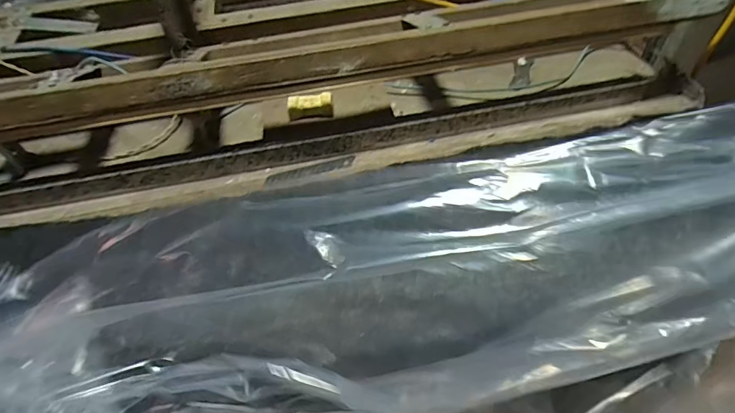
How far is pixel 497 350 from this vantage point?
0.334m

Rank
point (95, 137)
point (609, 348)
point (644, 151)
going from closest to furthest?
point (644, 151)
point (609, 348)
point (95, 137)

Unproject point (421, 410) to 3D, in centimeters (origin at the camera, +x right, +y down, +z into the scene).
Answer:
(4.2, 15.8, 33.6)

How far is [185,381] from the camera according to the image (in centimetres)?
30.8

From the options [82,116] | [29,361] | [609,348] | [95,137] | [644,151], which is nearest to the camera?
[644,151]

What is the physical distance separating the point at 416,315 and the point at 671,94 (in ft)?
1.328

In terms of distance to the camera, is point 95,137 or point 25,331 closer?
point 25,331

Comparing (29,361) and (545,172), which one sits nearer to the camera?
(545,172)

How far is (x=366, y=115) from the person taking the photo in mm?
488

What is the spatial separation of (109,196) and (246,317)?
222 mm

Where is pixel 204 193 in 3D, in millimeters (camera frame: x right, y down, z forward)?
(-172, -14, 458)

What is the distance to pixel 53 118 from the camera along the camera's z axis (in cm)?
39.1

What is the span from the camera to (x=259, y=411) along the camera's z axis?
1.110ft

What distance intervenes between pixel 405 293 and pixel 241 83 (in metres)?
0.242

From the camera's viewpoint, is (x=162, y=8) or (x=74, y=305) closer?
(x=74, y=305)

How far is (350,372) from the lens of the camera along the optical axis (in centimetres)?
32.6

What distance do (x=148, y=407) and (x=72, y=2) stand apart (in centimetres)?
59.3

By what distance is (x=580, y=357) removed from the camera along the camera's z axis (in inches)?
11.33

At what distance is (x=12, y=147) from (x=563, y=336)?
1.892 feet

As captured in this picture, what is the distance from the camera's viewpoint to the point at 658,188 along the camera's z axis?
230 millimetres

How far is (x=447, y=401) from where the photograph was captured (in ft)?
1.099

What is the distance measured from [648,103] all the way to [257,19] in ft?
1.592

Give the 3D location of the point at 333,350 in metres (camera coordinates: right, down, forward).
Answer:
(-0.026, 0.111, 0.332)
